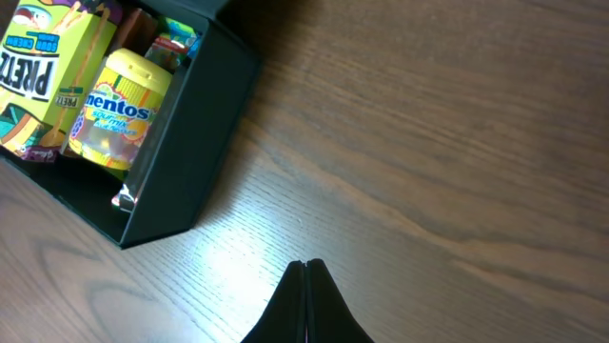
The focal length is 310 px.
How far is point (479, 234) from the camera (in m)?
0.225
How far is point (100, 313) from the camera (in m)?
0.341
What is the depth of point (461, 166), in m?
0.229
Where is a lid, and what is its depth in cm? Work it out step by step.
Pixel: (126, 62)
Opposite edges: (134, 81), (145, 58)
Apparent span = √((145 - 134)² + (81 - 58)²) = 25 px
Physical span ≈ 2.0 cm
Depth = focal length × physical span / apparent span = 310 × 2.0 / 25 = 24.8 cm
